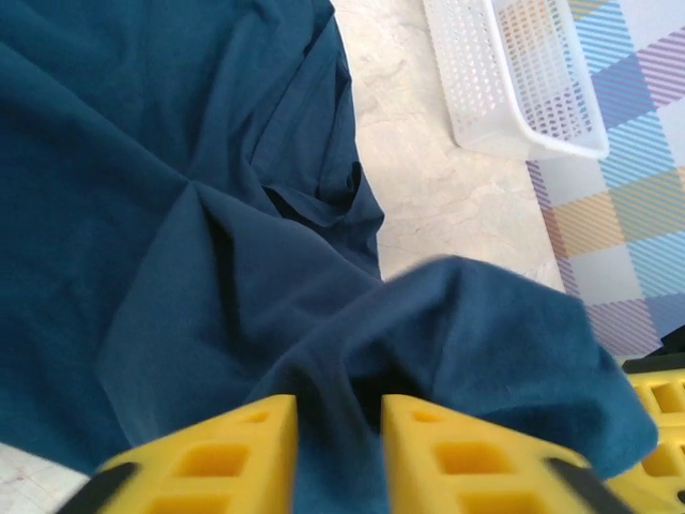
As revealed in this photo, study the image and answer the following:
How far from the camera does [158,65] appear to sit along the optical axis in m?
0.307

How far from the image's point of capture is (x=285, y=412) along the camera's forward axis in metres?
0.081

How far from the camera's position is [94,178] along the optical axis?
0.245m

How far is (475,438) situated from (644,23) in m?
0.750

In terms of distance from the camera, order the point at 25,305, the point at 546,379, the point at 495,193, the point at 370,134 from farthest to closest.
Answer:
1. the point at 495,193
2. the point at 370,134
3. the point at 25,305
4. the point at 546,379

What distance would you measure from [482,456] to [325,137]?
0.362 m

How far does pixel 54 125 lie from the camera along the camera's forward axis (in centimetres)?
23.3

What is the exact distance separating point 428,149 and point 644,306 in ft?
1.428

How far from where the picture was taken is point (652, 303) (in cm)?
62.8

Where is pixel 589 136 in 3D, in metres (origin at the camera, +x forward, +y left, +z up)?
(0.606, -0.368, 0.178)

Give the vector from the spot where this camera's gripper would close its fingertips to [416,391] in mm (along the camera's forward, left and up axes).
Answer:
(13, -19, 2)

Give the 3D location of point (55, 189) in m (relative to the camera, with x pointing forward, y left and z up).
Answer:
(0.240, 0.162, 0.040)

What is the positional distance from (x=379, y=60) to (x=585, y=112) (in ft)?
1.116

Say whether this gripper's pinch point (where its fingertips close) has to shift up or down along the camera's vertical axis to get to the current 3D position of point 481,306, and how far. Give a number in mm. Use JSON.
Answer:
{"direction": "up", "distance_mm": 22}

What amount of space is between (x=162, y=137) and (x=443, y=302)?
0.255m

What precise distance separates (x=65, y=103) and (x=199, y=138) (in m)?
0.086

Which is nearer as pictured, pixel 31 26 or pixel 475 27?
pixel 31 26

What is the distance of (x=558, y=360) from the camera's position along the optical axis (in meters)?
0.112

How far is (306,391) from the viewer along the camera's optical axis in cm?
10.2

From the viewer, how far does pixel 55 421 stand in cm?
21.6

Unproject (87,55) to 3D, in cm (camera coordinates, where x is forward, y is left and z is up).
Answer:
(27.1, 16.3, 13.3)

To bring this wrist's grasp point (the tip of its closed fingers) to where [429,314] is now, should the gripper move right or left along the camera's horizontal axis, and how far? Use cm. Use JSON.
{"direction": "right", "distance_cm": 2.4}

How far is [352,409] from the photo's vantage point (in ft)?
0.320

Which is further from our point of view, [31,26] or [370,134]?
[370,134]

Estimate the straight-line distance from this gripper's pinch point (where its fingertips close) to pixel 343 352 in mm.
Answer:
16

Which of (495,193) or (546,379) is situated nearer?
(546,379)

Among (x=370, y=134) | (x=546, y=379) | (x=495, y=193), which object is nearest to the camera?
(x=546, y=379)
